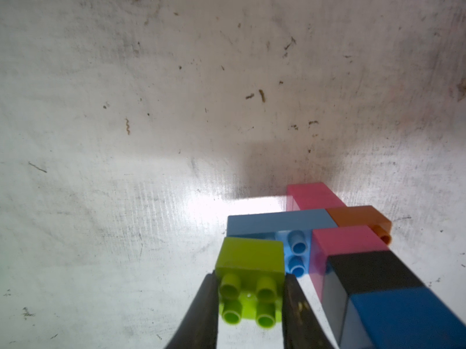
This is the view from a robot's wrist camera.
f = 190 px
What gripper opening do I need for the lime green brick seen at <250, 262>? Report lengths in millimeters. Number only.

29

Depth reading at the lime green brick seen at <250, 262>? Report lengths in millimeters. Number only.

89

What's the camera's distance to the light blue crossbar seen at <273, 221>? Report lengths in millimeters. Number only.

119

